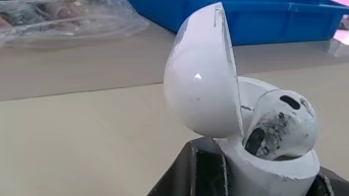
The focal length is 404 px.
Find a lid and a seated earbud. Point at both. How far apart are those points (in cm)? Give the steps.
Lid: pixel (200, 73), depth: about 6.3 cm
Seated earbud: pixel (285, 122), depth: about 7.5 cm
Difference across the image: about 1.7 cm
Depth difference = 7.5 - 6.3 = 1.2 cm
Total distance = sqrt(difference across the image^2 + depth difference^2) = sqrt(1.7^2 + 1.2^2) = 2.1 cm
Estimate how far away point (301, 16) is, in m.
0.614
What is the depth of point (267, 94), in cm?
8.0
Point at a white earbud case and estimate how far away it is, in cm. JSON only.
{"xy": [254, 187], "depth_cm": 7.2}
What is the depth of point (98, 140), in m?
0.266
